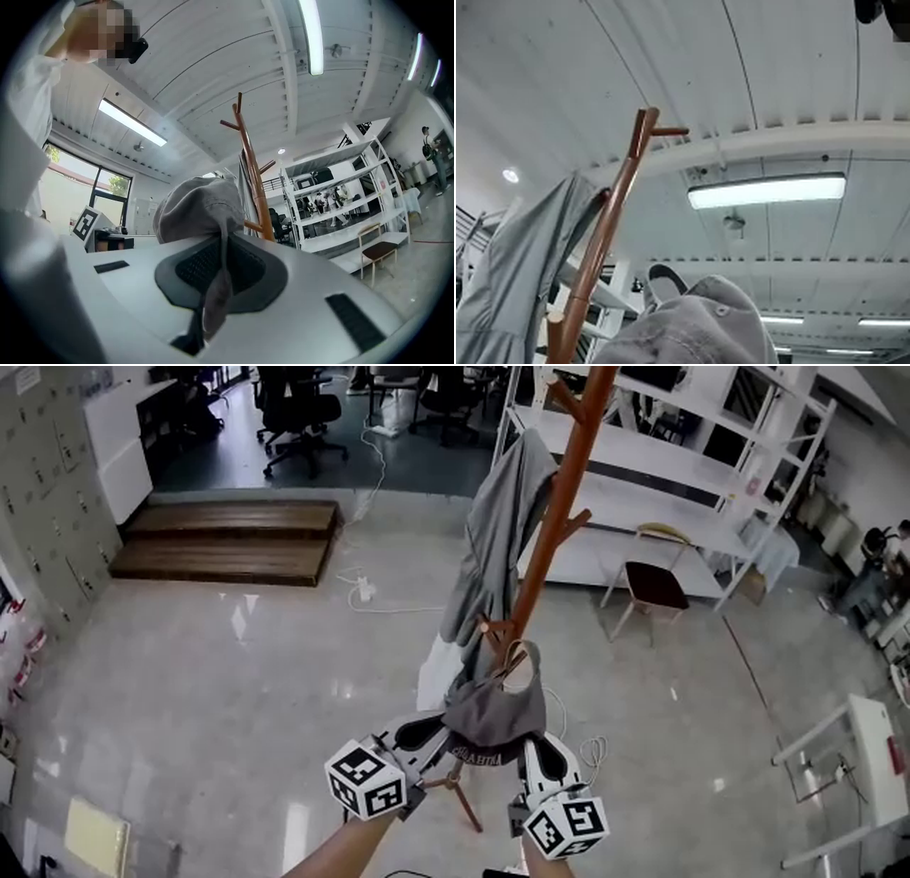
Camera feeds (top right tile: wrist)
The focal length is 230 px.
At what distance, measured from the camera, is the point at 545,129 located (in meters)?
2.143

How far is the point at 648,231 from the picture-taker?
10.198ft

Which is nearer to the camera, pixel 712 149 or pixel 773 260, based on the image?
pixel 712 149

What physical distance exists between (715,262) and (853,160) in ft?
7.412

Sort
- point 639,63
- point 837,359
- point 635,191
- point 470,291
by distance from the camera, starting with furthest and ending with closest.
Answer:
point 837,359 > point 635,191 > point 639,63 > point 470,291

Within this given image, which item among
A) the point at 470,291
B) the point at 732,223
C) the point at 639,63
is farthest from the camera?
the point at 732,223

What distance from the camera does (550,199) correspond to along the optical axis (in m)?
0.371

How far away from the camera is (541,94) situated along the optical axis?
189.1cm

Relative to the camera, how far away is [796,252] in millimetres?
2879

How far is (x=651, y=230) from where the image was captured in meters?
3.080

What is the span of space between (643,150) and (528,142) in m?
2.194

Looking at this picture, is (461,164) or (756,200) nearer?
(756,200)

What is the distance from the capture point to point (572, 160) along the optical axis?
2.399 m

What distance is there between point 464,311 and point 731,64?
180.5 cm

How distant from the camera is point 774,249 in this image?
114.96 inches

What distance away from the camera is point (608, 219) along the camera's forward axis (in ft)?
1.205

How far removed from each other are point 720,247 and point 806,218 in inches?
46.40

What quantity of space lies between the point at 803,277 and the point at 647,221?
7.801 feet

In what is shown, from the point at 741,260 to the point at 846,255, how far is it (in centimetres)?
141.2

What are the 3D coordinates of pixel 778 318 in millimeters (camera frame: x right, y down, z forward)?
(1781, 2249, 3601)

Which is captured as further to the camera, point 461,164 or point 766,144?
point 461,164

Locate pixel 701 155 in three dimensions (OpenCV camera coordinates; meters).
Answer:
(0.143, -0.205, 1.904)

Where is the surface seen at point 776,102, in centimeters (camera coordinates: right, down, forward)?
(65.7, -58.3, 173.4)
